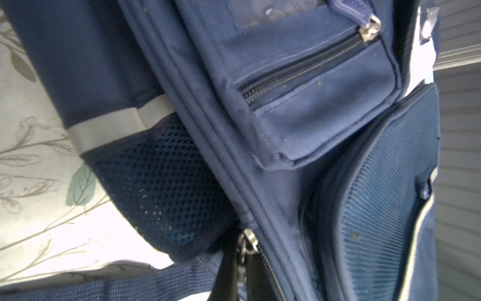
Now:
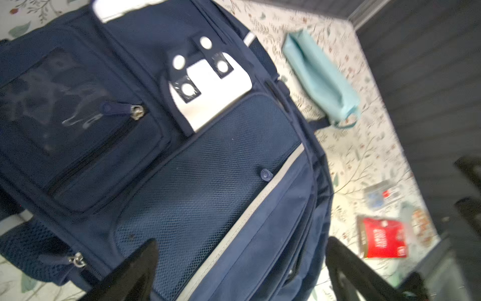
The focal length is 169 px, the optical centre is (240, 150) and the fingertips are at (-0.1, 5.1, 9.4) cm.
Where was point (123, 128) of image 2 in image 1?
[345, 44]
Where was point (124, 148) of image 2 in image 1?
[344, 78]
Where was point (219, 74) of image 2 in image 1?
[421, 37]
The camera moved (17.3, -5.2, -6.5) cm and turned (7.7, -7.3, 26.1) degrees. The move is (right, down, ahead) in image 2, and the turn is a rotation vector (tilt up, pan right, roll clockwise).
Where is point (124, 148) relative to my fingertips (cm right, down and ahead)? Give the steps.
In image 1: (344, 78)
Lens distortion: small
With the camera's turn undone = (344, 78) rotated by (-7.7, 7.3, -26.1) degrees = (328, 56)
Parallax in x = 328 - 124 = 204 px
Pixels from centre = 328 - 240 = 88 px
Depth = (focal length · move right - pixels from centre · move ahead) / parallax = (169 · 17.3 - 88 · (-6.5)) / 204 = (2923.7 - (-572)) / 204 = 3495.7 / 204 = 17.1 cm
Right of the camera = (x - centre x) · depth / focal length = (124 - 240) · 17.1 / 169 = -11.7 cm
Down from the camera = (y - centre y) · depth / focal length = (148 - 150) · 17.1 / 169 = -0.2 cm
From the fingertips = (right, down, depth) - fingertips = (-11.7, -0.2, 17.1) - (-0.1, 5.1, 9.4) = (-11.6, -5.3, 7.7) cm
If I closed now, would that point be between the fingertips? no
